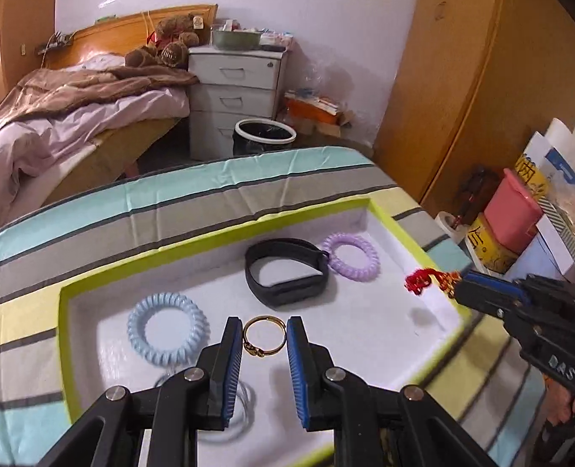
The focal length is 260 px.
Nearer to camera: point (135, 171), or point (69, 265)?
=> Point (69, 265)
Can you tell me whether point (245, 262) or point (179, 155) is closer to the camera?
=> Point (245, 262)
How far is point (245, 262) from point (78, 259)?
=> 6.1 in
